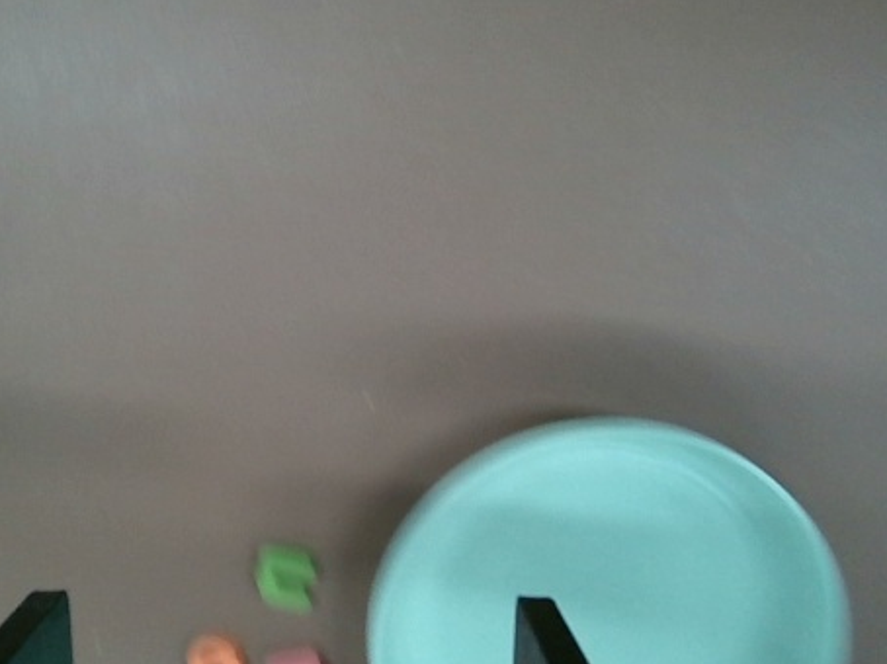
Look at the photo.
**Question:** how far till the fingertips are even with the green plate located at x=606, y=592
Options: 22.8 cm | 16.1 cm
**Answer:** 16.1 cm

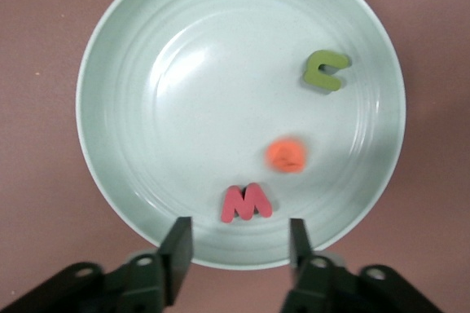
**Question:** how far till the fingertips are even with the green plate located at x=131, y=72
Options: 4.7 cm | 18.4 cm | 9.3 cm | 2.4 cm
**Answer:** 4.7 cm

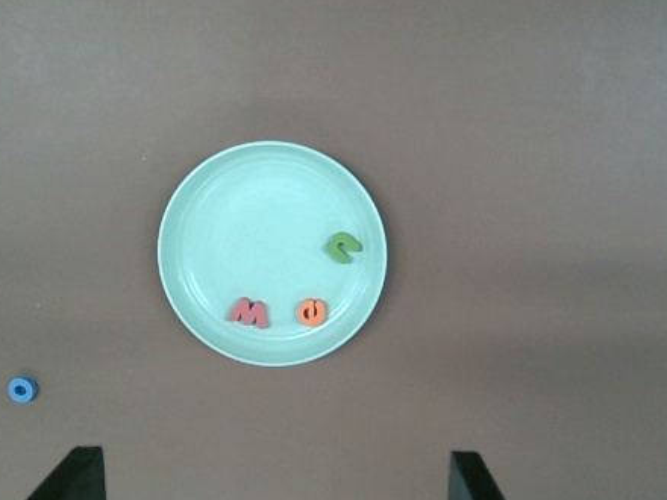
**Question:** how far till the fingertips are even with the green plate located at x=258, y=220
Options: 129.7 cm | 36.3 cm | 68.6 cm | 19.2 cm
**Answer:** 36.3 cm

